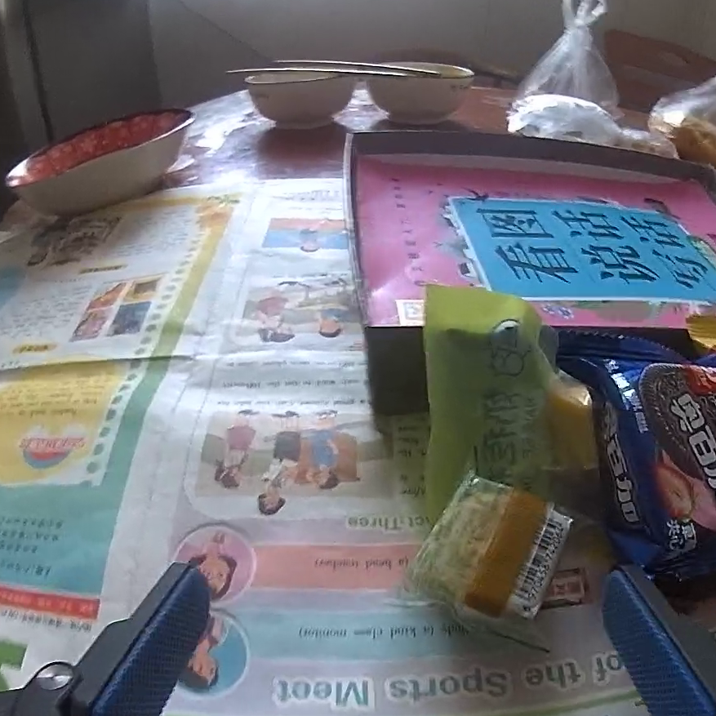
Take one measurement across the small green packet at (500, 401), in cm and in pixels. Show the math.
Real size ≈ 3.8 cm
Edge pixels: (429, 403), (546, 401)
Apparent size = √((546 − 429)² + (403 − 401)²) = 117 px
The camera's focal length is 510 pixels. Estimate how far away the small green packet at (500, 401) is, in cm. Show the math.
Distance = focal length × real size ÷ apparent size = 510 × 3.8 ÷ 117 = 16.6 cm
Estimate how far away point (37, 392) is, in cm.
18.6
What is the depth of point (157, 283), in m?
0.244
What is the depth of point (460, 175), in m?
0.320
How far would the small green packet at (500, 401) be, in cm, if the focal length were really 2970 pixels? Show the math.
Distance = focal length × real size ÷ apparent size = 2970 × 3.8 ÷ 117 = 96.5 cm
